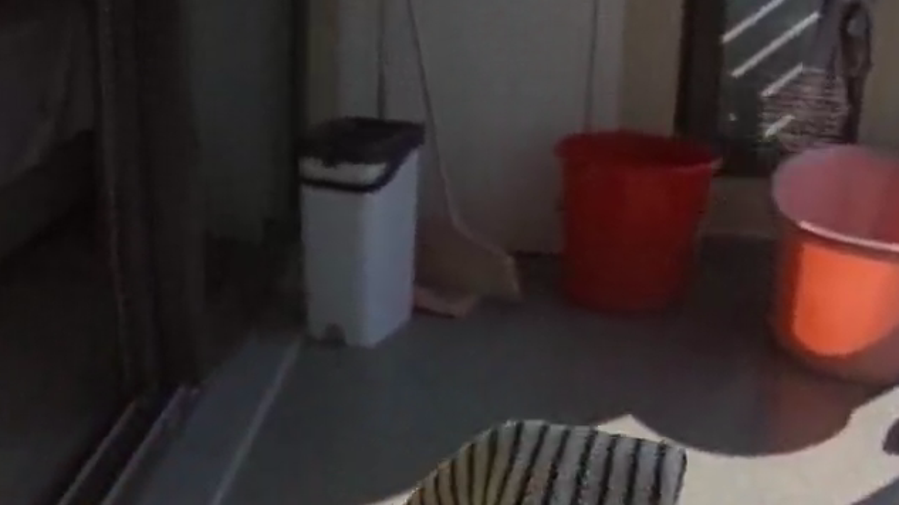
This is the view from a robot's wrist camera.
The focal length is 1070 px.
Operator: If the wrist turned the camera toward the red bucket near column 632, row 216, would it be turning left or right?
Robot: right
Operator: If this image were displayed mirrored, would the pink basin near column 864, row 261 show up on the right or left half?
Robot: left
